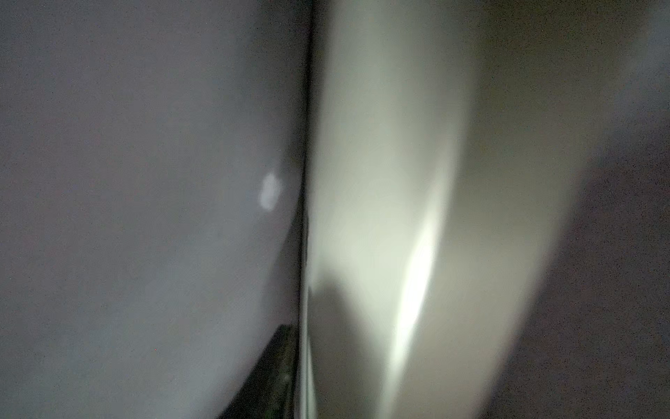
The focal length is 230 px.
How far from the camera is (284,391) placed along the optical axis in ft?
0.229

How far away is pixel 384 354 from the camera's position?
62 millimetres

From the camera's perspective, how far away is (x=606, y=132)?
0.113 ft

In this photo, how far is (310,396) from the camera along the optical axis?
102 millimetres

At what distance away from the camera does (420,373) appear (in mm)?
54
